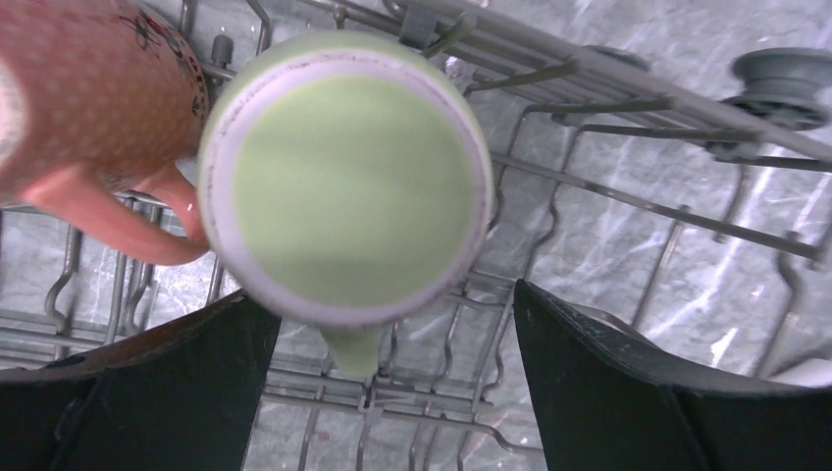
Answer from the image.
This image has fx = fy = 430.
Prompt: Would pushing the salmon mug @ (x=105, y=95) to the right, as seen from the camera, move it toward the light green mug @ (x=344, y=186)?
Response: Yes

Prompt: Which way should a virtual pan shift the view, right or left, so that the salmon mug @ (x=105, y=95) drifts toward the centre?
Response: Left

